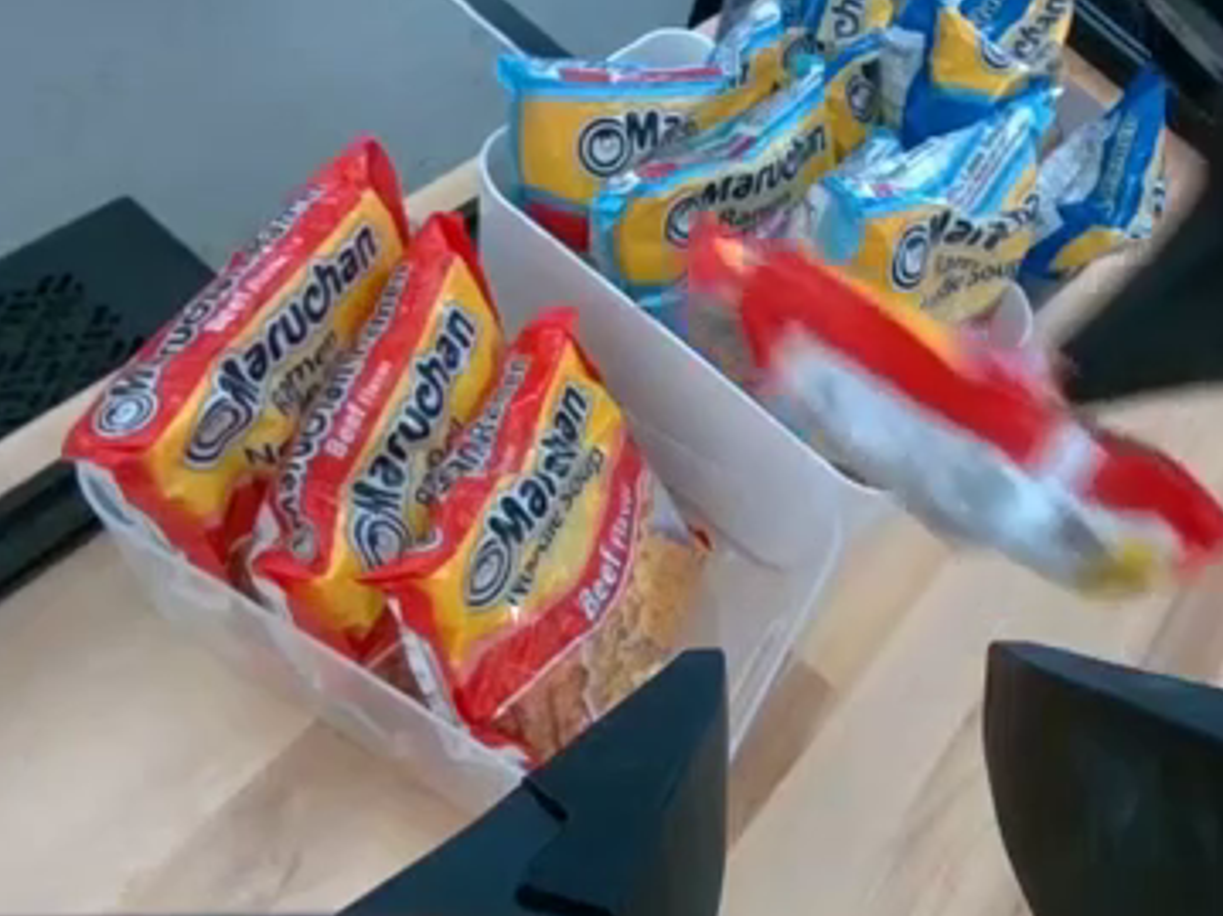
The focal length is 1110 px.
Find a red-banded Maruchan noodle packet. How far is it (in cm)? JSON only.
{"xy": [345, 515], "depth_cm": 29.4}
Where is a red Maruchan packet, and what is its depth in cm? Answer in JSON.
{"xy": [178, 440], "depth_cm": 27.7}
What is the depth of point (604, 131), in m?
0.386
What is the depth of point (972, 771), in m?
0.436
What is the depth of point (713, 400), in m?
0.383
